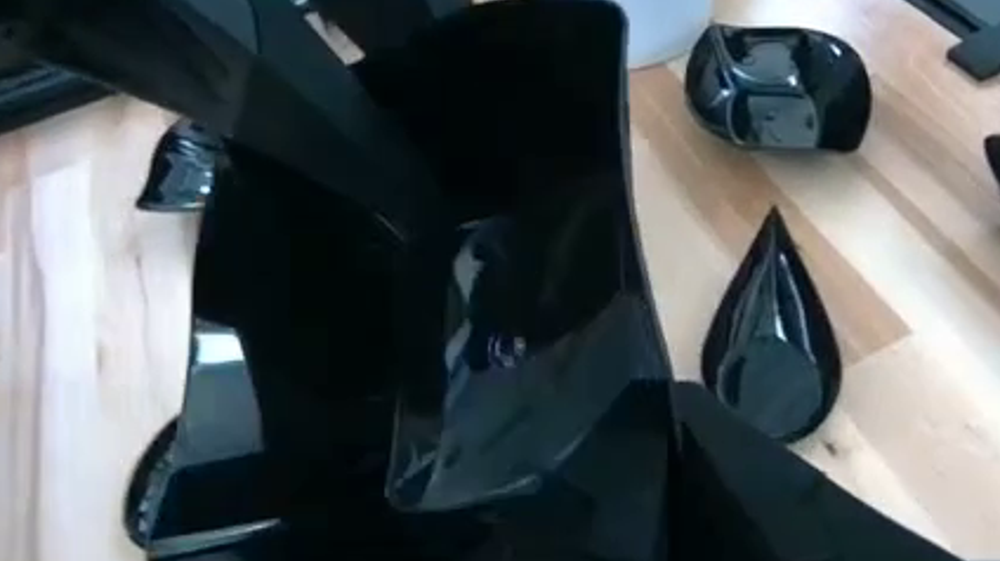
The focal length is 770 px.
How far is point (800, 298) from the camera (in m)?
0.295
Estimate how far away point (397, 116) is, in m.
0.135
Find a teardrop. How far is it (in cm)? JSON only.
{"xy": [777, 328], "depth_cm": 29.1}
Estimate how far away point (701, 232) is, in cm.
34.0
